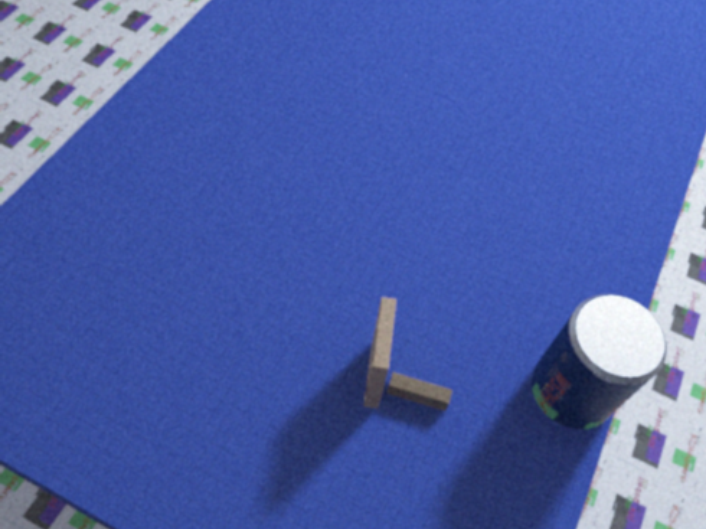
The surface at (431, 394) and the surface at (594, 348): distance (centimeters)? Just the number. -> 14.0
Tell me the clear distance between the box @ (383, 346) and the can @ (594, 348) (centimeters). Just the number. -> 13.0
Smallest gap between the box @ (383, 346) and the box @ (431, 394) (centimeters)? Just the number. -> 0.6
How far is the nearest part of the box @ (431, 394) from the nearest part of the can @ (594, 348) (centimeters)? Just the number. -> 7.3
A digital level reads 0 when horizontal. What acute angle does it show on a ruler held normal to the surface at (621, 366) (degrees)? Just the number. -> 90
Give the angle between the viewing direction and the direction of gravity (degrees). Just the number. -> 32
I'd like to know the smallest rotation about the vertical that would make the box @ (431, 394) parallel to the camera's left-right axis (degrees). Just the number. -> 17
